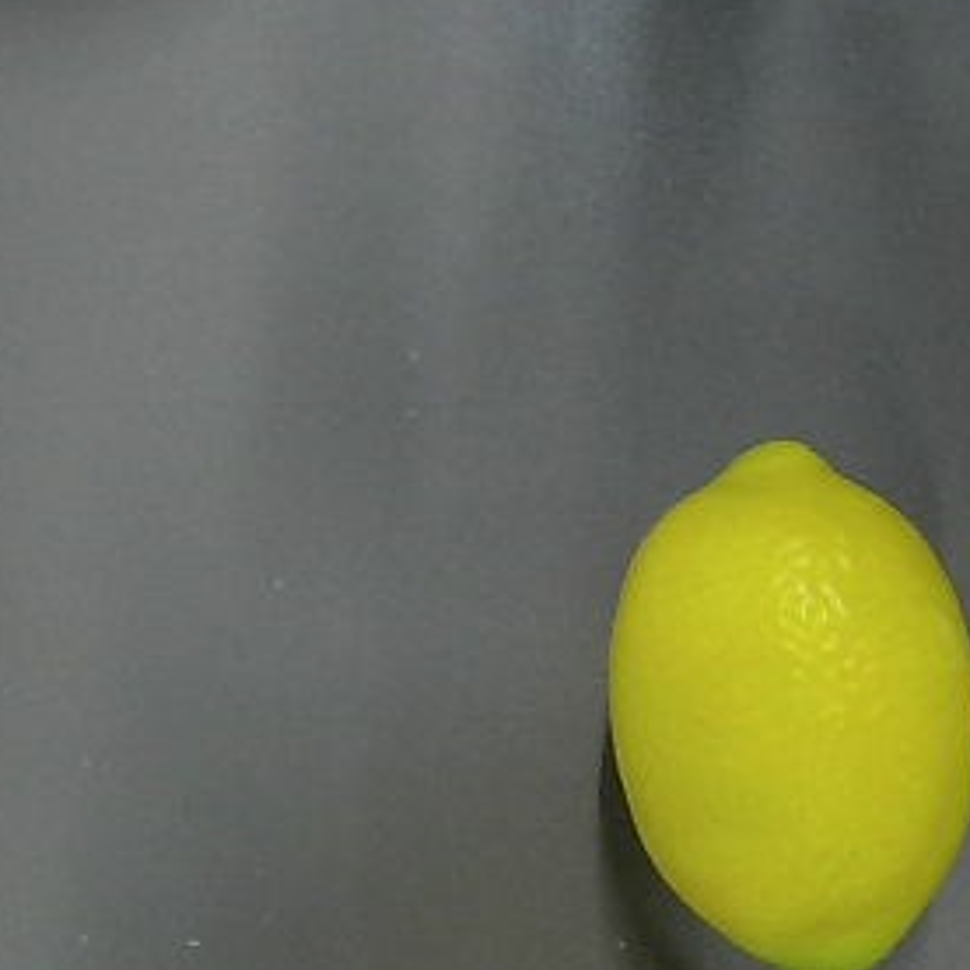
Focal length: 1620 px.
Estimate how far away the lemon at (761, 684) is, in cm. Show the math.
Real size ≈ 7.1 cm
Endpoints: (627, 577), (961, 844)
Size in pixels = sqrt((961 - 627)^2 + (844 - 577)^2) = 428 px
Depth = focal length * real size / size in pixels = 1620 * 7.1 / 428 = 26.9 cm
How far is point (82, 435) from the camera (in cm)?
34.3
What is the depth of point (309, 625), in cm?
33.3
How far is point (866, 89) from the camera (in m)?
0.340
